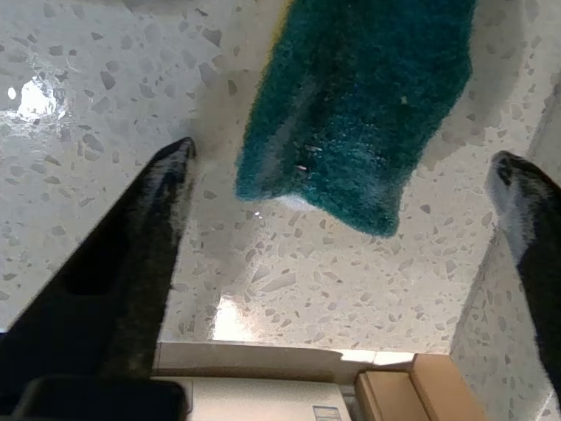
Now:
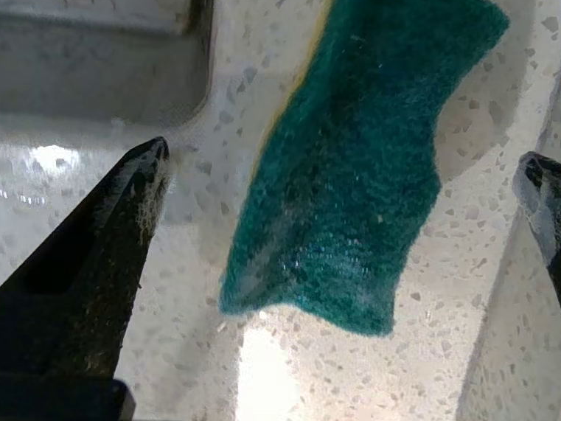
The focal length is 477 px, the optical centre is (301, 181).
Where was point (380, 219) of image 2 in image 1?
[403, 101]
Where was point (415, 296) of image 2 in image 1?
[424, 208]
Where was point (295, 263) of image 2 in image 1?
[307, 147]
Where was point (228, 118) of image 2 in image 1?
out of view
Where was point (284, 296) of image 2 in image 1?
[293, 184]
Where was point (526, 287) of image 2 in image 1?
hidden
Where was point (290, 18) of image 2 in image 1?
out of view
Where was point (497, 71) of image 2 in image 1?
out of view
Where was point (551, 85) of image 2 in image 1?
out of view
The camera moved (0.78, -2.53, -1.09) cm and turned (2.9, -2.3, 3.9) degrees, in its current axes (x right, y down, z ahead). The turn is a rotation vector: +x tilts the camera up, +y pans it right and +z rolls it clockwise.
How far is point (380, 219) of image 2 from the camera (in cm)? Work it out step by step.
Same point in image 1: (403, 101)
Lens distortion: small
With the camera's turn undone = (403, 101) rotated by (-2.9, 2.3, -3.9) degrees = (417, 118)
Disparity in y = 118 − 219 = -101 px
Pixels from centre = 118 − 181 = -63 px
Depth = (focal length × move down − pixels from centre × move ahead) / disparity = (477 × (-2.53) − (-63) × (-1.09)) / (-101) = (-1206.81 − 68.67) / (-101) = -1275.48 / (-101) = 12.6 cm
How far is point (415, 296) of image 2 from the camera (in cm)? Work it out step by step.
Same point in image 1: (424, 208)
Lens distortion: small
With the camera's turn undone = (424, 208) rotated by (-2.9, 2.3, -3.9) degrees = (448, 224)
Disparity in y = 224 − 296 = -72 px
Pixels from centre = 224 − 181 = 43 px
Depth = (focal length × move down − pixels from centre × move ahead) / disparity = (477 × (-2.53) − 43 × (-1.09)) / (-72) = (-1206.81 − (-46.87)) / (-72) = -1159.94 / (-72) = 16.1 cm
